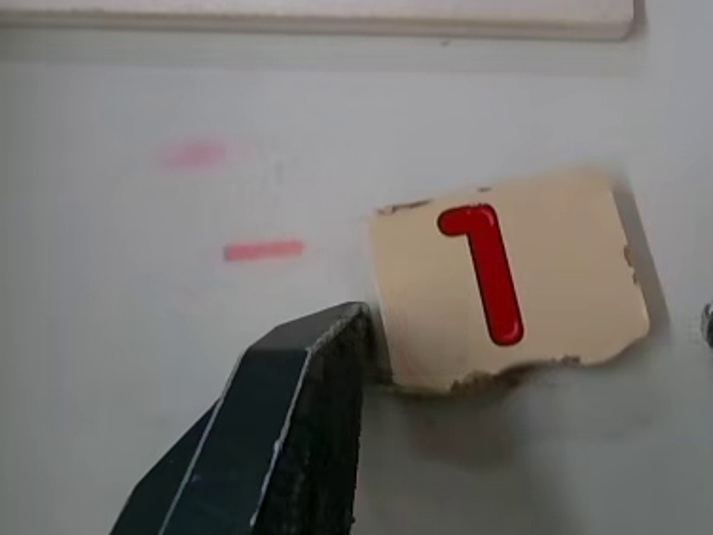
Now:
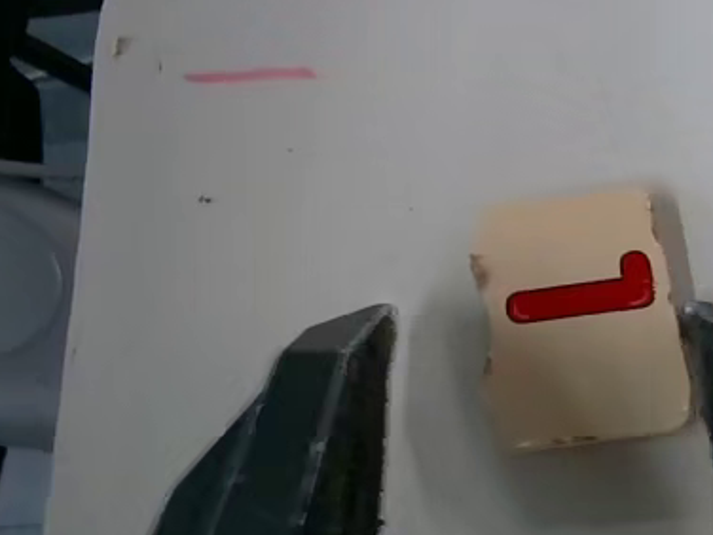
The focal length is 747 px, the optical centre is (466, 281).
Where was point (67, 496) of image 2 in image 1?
out of view
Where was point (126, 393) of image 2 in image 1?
out of view
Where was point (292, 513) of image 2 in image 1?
on the gripper
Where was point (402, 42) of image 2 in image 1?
out of view
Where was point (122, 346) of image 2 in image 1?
out of view
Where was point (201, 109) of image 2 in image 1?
out of view
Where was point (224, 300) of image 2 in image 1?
out of view
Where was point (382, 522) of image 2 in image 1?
on the gripper
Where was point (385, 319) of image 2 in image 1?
on the gripper
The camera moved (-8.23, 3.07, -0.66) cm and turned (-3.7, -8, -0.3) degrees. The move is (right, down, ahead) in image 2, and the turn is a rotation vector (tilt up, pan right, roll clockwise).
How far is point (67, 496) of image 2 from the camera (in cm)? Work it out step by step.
In image 1: out of view, so can't triangulate
Depth ≈ 10.8 cm
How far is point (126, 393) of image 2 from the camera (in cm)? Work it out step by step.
In image 1: out of view, so can't triangulate
Depth ≈ 11.1 cm
